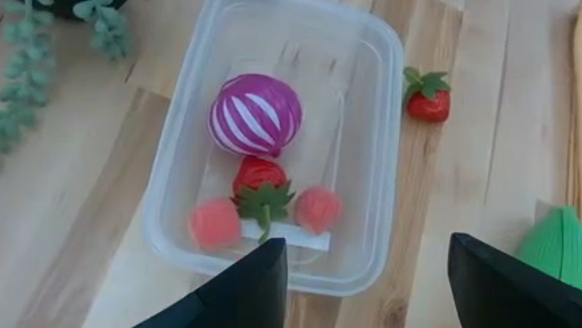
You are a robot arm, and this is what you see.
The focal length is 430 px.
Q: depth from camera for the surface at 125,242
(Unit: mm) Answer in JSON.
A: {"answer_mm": 245}
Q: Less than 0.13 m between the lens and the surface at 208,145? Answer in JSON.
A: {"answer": false}
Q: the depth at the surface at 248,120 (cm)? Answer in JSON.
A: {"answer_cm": 23.2}
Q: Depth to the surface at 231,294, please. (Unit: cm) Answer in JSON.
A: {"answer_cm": 7.4}
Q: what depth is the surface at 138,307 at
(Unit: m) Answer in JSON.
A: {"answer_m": 0.235}
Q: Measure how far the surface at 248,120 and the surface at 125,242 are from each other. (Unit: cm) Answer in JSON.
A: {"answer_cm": 9.7}
